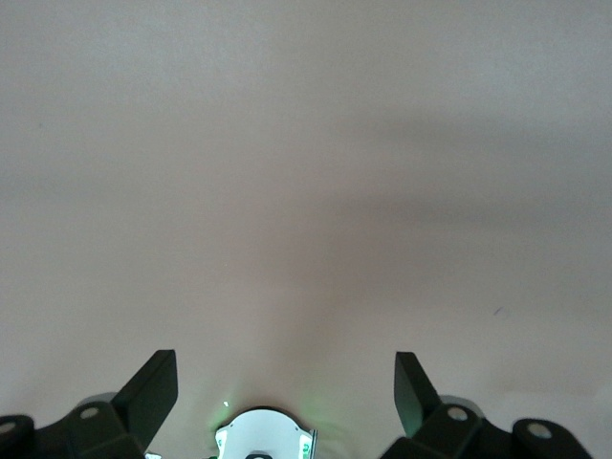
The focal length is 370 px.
how far between the surface at (452, 394) and the surface at (339, 245)
=> 15.8 inches
Which is the more distant of the surface at (339, 245) and the surface at (452, 394)?
=> the surface at (452, 394)
From the camera, how far is the surface at (550, 403)?
=> 26.0 inches
Give the depth of the surface at (286, 149) relative to the camera.
=> 20.0 inches
